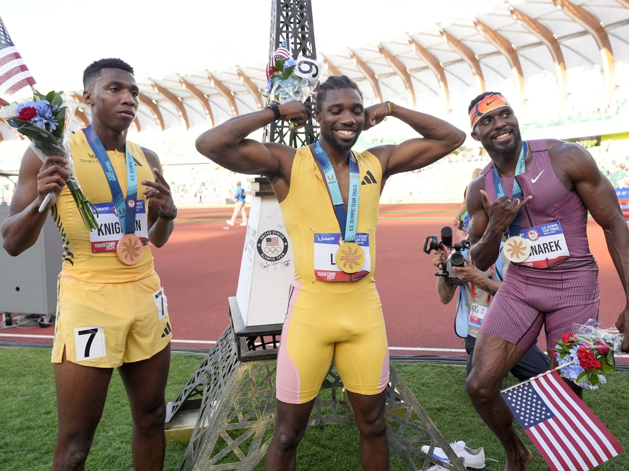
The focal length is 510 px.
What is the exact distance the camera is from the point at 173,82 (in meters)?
56.0

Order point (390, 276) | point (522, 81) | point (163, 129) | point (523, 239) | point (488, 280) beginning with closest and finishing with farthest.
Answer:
point (523, 239)
point (488, 280)
point (390, 276)
point (522, 81)
point (163, 129)

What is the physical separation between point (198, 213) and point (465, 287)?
29251 millimetres

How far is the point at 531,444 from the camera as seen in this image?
395cm

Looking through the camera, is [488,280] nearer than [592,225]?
Yes

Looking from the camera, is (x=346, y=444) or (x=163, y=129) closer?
(x=346, y=444)

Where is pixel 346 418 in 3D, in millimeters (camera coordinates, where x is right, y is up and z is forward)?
(230, -1294, 3613)

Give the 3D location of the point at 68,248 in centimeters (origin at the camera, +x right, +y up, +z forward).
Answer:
(-124, -7, 262)

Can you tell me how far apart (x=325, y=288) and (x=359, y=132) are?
0.88m

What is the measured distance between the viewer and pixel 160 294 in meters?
2.91

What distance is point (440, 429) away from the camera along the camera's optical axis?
4.23m

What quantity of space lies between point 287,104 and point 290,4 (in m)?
2.01

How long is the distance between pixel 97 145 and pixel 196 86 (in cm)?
5728

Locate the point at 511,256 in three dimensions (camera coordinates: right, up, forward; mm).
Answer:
(1235, -131, 3176)

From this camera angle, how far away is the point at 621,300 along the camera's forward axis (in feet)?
27.1

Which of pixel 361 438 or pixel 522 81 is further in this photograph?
pixel 522 81

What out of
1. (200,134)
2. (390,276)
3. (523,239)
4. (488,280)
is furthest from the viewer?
(390,276)

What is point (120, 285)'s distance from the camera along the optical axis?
2.64m

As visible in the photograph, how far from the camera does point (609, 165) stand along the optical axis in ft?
94.1

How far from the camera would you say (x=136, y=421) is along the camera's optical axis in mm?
2861

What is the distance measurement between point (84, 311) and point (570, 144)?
9.89ft

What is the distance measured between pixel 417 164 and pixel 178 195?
44539 millimetres

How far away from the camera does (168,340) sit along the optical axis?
291cm
